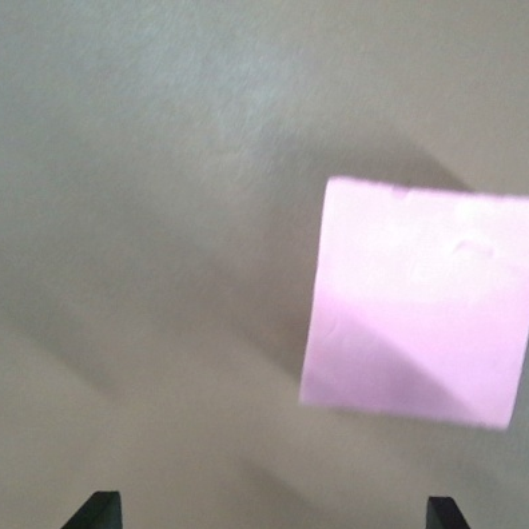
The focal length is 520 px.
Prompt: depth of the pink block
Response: 13.8 cm

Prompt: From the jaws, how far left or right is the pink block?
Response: 4.3 cm to the right

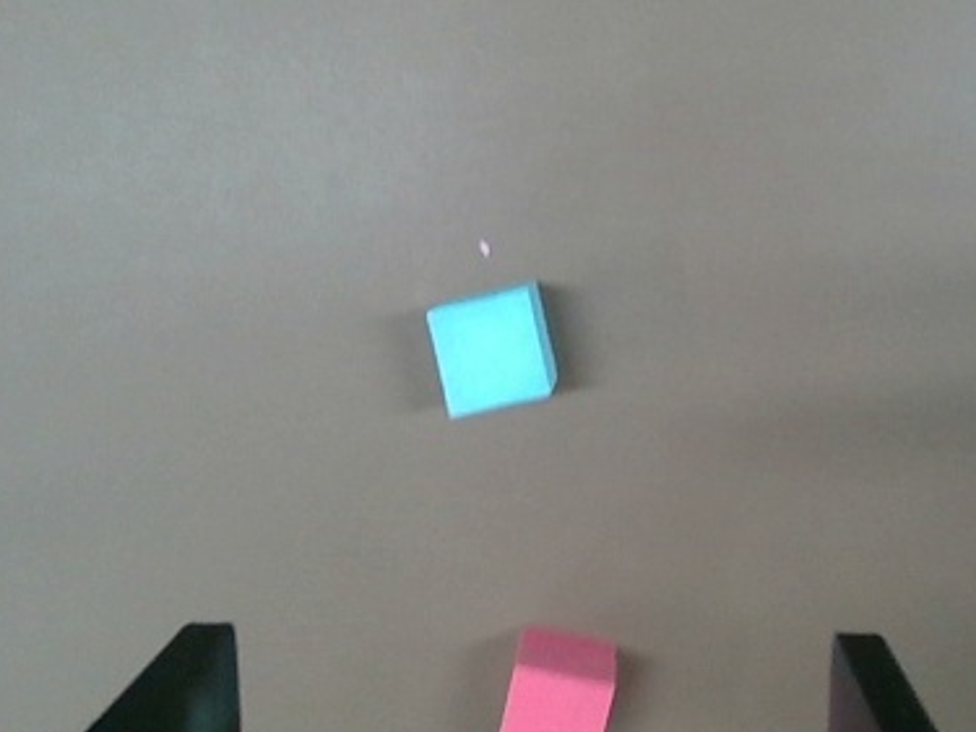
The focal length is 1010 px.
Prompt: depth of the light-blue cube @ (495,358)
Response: 56.7 cm

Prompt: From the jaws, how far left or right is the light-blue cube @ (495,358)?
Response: 4.8 cm to the left

